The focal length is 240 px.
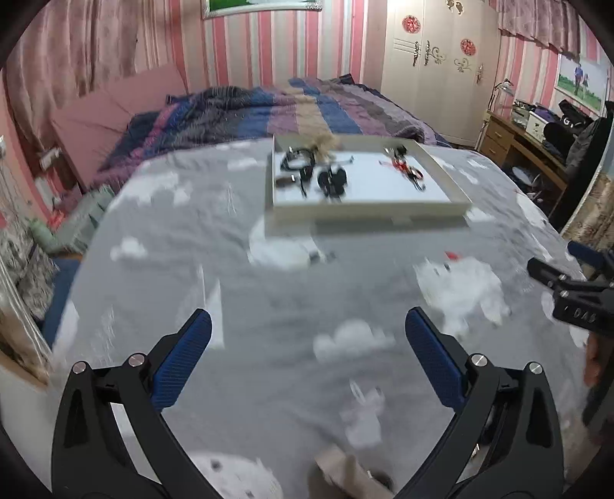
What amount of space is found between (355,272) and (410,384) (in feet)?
0.461

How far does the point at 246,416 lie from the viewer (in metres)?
0.162

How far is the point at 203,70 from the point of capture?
2.031 meters

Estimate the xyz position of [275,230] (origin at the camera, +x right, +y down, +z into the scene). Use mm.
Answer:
(-42, -19, 312)

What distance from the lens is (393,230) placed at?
0.319 m

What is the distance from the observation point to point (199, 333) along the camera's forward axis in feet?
0.308

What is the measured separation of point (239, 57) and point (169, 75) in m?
0.823

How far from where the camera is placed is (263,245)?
29.4cm

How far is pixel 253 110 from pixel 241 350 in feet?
5.112

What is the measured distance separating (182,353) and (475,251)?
37.9cm

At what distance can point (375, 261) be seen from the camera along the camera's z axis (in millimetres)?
281

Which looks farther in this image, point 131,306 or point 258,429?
point 131,306

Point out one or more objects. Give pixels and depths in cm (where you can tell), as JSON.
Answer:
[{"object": "beige bead bracelet", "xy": [324, 148]}, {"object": "red charm", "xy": [403, 167], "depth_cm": 43.5}, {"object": "grey cloud-print tablecloth", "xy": [269, 315], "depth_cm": 23.1}, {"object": "white tray", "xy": [368, 209], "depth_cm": 31.6}]

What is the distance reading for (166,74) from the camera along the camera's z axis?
1.720 meters

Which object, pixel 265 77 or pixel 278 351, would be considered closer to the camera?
pixel 278 351

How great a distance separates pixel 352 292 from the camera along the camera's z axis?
252 millimetres

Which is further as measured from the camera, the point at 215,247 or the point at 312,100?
the point at 312,100

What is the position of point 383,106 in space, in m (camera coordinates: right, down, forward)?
(0.575, -1.035, 1.483)
